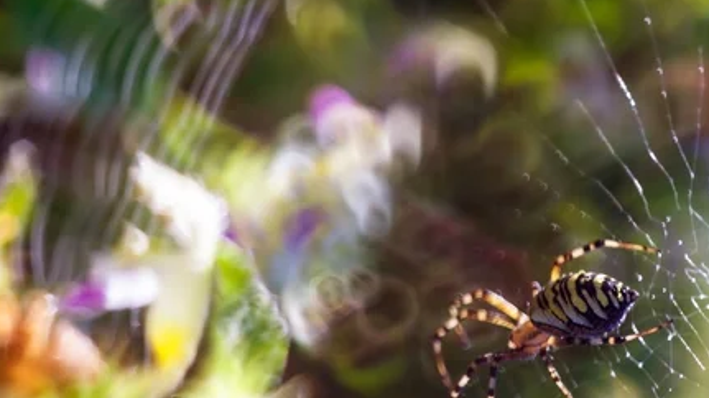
1. What's the depth to the spider at (545, 323)? Use centimeters.
13.0
